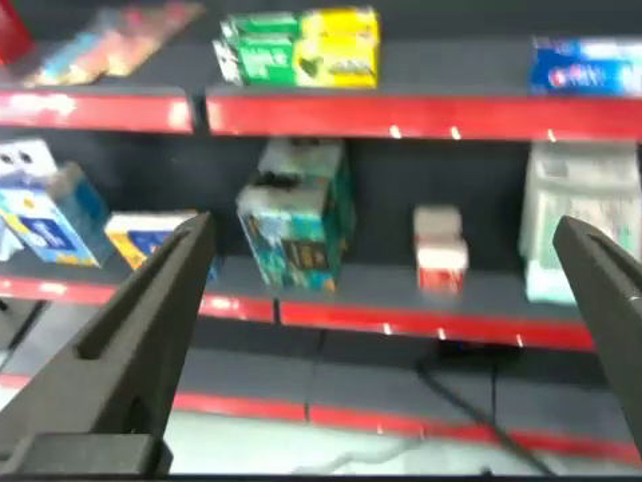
Input: Between pixel (304,213) and pixel (183,177), how much farther out is the latter?
Output: by 28.5 centimetres
Input: Of pixel (125,44) and pixel (381,374), which lies nearer to the camera?
Output: Going with pixel (125,44).
Input: Checking: how far is pixel (282,186) from my camera right now?
Output: 71.9 centimetres or so.
Input: what depth is pixel (595,147) at
Output: Its depth is about 74.6 centimetres.
Input: I'd like the distance from the camera to pixel (626,20).
Output: Maybe 52.0 centimetres.
